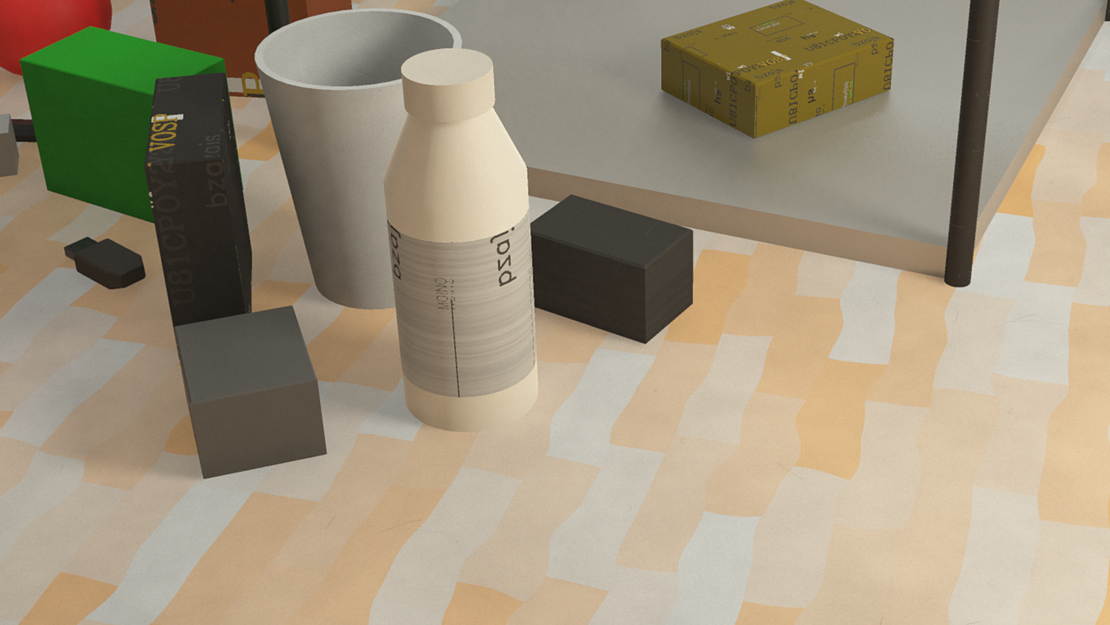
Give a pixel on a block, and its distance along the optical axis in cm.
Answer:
(611, 267), 64.6 cm

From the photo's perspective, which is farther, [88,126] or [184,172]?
[88,126]

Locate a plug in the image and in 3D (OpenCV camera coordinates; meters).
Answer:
(106,262), at (-0.183, -0.020, 0.705)

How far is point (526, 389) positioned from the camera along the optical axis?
0.615 meters

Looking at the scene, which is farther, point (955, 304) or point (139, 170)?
point (139, 170)

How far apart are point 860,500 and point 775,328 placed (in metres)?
0.108

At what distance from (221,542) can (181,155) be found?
145mm

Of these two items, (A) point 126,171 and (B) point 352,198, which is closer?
(B) point 352,198

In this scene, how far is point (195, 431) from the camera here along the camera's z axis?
0.582m

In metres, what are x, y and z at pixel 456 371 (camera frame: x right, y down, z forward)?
(-0.034, 0.020, 0.598)

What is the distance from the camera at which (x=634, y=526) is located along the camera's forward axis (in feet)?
1.846

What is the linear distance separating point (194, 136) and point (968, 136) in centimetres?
28.8

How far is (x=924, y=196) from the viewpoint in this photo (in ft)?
2.355

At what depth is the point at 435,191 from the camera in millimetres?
564

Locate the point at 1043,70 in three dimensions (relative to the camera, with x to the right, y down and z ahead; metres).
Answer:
(0.232, -0.115, 0.821)

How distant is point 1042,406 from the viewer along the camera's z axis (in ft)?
2.006

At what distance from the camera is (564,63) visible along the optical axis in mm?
849

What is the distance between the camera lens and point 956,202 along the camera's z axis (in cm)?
66.5

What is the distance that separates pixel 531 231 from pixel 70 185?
0.774ft
